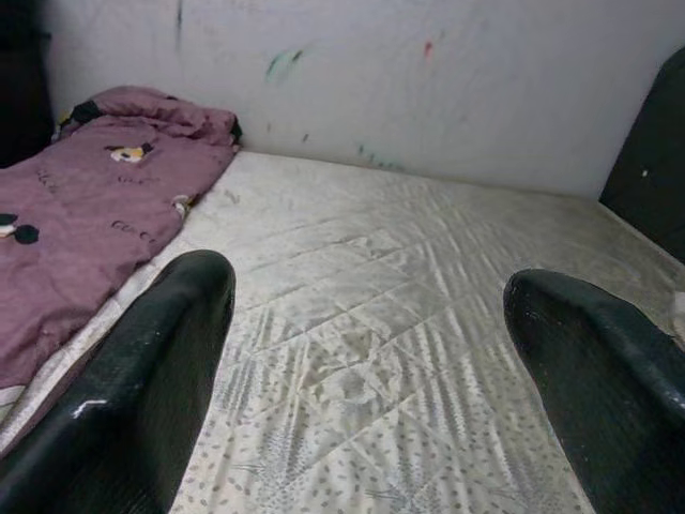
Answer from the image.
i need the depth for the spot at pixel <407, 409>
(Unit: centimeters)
Approx. 59.3 cm
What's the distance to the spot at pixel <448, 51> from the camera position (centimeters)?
Approx. 129.5 cm
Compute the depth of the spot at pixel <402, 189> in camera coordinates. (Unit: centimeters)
Approx. 131.1 cm
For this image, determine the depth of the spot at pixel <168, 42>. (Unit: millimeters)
Approx. 1276 mm
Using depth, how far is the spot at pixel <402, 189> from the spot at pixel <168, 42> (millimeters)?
Approx. 815 mm
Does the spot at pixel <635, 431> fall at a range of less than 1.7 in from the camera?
No
